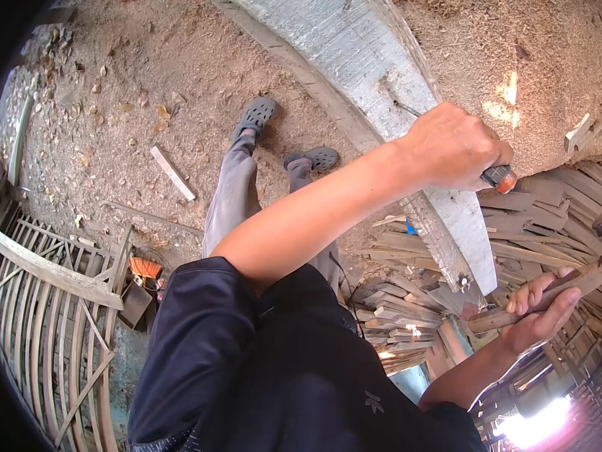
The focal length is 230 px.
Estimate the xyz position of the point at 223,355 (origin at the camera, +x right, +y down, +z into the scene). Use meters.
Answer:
(-0.067, 0.106, 0.163)

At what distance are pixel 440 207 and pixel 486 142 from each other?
0.265 metres

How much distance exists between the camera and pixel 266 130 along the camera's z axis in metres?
1.069

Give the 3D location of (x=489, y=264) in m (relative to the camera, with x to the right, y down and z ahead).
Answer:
(0.671, 0.142, 0.624)

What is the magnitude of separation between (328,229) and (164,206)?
1318 mm

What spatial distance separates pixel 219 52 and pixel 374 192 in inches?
37.59

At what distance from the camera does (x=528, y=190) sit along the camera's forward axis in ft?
3.029

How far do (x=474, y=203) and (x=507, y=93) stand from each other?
31.0 centimetres

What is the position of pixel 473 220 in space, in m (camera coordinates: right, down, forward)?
(0.393, -0.013, 0.424)

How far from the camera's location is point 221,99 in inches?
35.23

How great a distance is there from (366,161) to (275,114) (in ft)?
3.076

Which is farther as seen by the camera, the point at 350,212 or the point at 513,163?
the point at 513,163

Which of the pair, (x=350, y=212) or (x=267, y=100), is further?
(x=267, y=100)

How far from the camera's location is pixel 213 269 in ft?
0.704

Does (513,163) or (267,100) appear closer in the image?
(513,163)

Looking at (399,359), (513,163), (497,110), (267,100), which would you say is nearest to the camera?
(497,110)

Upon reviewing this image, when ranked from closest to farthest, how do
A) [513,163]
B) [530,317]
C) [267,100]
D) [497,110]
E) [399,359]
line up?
1. [530,317]
2. [497,110]
3. [513,163]
4. [267,100]
5. [399,359]

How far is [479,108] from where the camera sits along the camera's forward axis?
0.396m

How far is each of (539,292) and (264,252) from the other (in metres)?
0.307

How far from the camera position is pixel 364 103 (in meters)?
0.242

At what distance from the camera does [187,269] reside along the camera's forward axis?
22.5 cm

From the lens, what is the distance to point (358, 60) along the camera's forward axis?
0.671ft

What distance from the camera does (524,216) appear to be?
1079 millimetres
